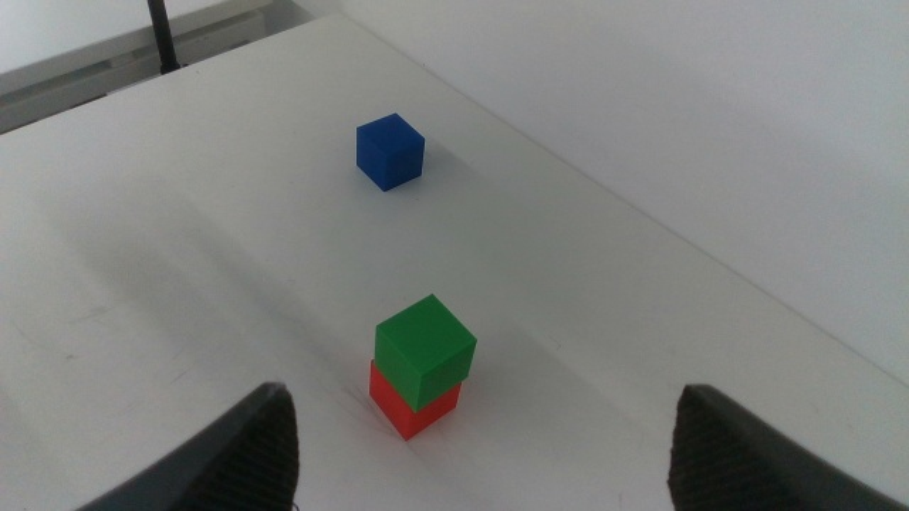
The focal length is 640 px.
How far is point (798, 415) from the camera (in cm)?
54.9
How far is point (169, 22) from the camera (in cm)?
84.8
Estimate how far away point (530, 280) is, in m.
0.609
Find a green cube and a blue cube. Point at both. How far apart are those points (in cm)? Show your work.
Green cube: pixel (423, 341), depth: about 42.6 cm
Blue cube: pixel (389, 141), depth: about 63.7 cm
Difference across the image: about 17.6 cm
Depth difference = 63.7 - 42.6 = 21.1 cm
Distance = sqrt(difference across the image^2 + depth difference^2) = sqrt(17.6^2 + 21.1^2) = 27.5 cm
